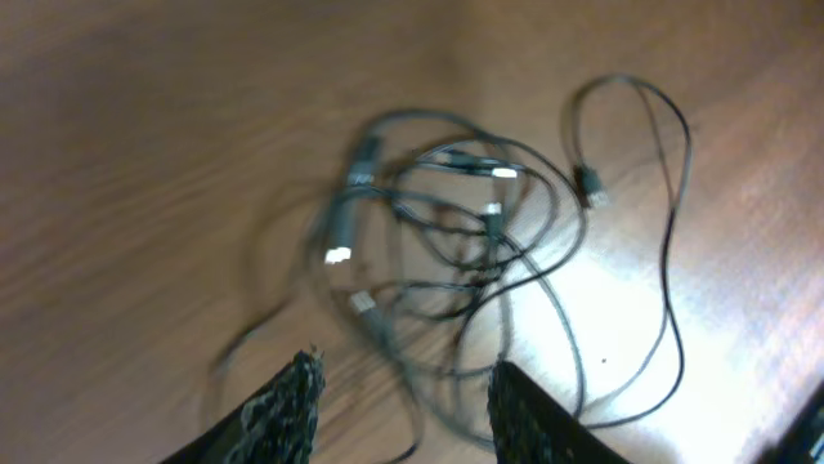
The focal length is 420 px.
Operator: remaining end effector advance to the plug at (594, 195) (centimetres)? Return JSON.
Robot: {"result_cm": 24.3}
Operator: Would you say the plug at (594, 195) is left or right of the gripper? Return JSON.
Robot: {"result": "right"}
